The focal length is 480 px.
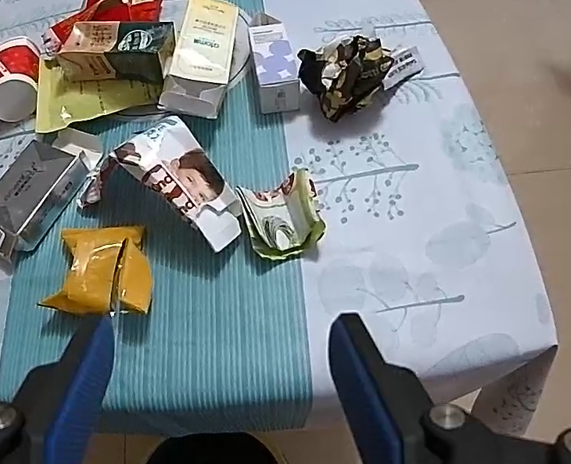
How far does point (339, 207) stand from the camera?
357 mm

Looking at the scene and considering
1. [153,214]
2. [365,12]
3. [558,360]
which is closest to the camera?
[153,214]

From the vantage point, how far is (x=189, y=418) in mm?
310

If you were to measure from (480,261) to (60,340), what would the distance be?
30.8 cm

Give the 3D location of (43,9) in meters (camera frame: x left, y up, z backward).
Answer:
(0.307, 0.287, -0.512)

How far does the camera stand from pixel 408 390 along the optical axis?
0.094 meters

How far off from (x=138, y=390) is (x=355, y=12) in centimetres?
42.2

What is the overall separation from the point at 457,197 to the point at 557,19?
1.644 meters

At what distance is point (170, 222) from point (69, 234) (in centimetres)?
7.8

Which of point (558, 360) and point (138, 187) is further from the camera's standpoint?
point (558, 360)

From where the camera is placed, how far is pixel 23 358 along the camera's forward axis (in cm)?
30.0

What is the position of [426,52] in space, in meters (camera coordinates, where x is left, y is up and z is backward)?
(-0.145, 0.174, -0.439)

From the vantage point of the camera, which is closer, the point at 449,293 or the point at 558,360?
the point at 449,293

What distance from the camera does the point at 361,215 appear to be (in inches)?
13.90

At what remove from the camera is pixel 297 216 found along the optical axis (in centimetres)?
33.6

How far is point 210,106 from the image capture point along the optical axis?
36.6 cm

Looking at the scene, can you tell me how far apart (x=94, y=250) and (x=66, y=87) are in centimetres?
18.9

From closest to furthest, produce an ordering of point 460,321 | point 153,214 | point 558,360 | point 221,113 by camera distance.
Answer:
point 460,321, point 153,214, point 221,113, point 558,360

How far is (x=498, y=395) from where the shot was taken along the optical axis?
389mm

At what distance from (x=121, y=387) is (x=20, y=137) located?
0.880 feet

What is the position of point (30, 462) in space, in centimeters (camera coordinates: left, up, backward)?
(4.3, -4.2, -6.8)

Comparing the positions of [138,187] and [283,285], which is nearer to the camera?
[283,285]

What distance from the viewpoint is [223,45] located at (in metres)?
0.391
